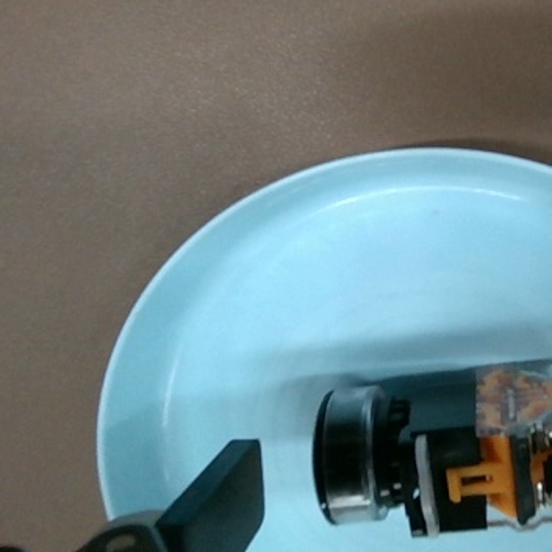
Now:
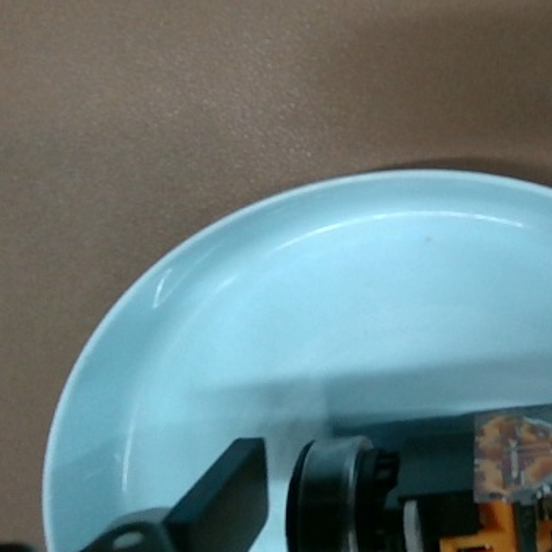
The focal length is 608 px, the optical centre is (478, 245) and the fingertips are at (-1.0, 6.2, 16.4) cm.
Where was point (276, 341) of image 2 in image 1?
[298, 304]
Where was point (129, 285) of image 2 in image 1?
[169, 254]
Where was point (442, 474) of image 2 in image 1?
[447, 413]
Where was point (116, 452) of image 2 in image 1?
[157, 413]
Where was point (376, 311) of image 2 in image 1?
[388, 276]
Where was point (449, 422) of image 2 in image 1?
[454, 375]
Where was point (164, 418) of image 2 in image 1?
[200, 377]
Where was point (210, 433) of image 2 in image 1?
[240, 390]
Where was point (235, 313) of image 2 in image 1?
[262, 279]
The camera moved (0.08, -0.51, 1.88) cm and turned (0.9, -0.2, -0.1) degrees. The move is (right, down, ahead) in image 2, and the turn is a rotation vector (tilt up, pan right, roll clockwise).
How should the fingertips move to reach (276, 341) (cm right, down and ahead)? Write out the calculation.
Match in image 1: (298, 304)
Lens distortion: small
Without the rotation = (298, 304) rotated by (-0.9, 0.2, 0.1) degrees = (300, 313)
Shift in y = 313 − 341 = -28 px
Pixels from centre = 313 − 245 = 68 px
Depth = (focal length × move down − pixels from centre × move ahead) / shift = (608 × (-0.51) − 68 × 1.88) / (-28) = (-310.08 − 127.84) / (-28) = -437.92 / (-28) = 15.6 cm
Right of the camera = (x − centre x) × depth / focal length = (276 − 478) × 15.6 / 608 = -5.2 cm
Down from the camera = (y − centre y) × depth / focal length = (341 − 245) × 15.6 / 608 = 2.5 cm
From the fingertips = (right, down, depth) − fingertips = (-5.2, 2.5, 15.6) − (-1.0, 6.2, 16.4) = (-4.2, -3.7, -0.8) cm
If I closed now, would that point be between the fingertips? no
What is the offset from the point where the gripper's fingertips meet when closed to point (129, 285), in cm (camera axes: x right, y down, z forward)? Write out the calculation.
Match in image 1: (169, 254)
Lens distortion: small
Without the rotation = (169, 254) rotated by (-0.9, 0.2, 0.1) degrees = (172, 263)
Shift in x = 172 − 129 = 43 px
Pixels from centre = 172 − 478 = -306 px
Depth = (focal length × move right − pixels from centre × move ahead) / shift = (608 × 0.08 − (-306) × 1.88) / 43 = (48.64 − (-575.28)) / 43 = 623.92 / 43 = 14.5 cm
Right of the camera = (x − centre x) × depth / focal length = (129 − 478) × 14.5 / 608 = -8.3 cm
Down from the camera = (y − centre y) × depth / focal length = (285 − 245) × 14.5 / 608 = 1.0 cm
From the fingertips = (right, down, depth) − fingertips = (-8.3, 1.0, 14.5) − (-1.0, 6.2, 16.4) = (-7.3, -5.2, -1.9) cm
If I closed now, would that point be between the fingertips? no
